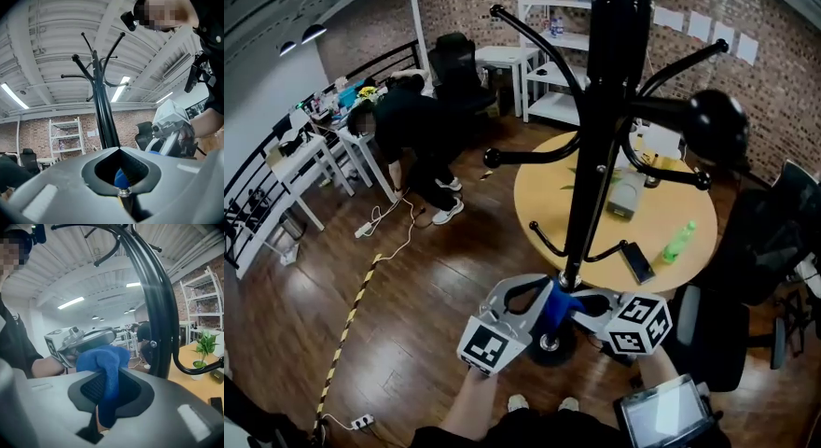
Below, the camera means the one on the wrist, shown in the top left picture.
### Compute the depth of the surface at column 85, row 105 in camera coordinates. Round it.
about 9 ft

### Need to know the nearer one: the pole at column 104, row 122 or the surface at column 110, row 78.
the pole at column 104, row 122

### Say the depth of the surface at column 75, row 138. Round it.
about 8 ft

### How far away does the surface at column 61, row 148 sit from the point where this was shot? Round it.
about 5 ft

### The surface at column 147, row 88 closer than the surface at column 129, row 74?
no

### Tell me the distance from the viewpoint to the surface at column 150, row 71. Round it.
about 6 ft

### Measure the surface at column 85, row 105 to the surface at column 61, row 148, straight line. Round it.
about 6 ft

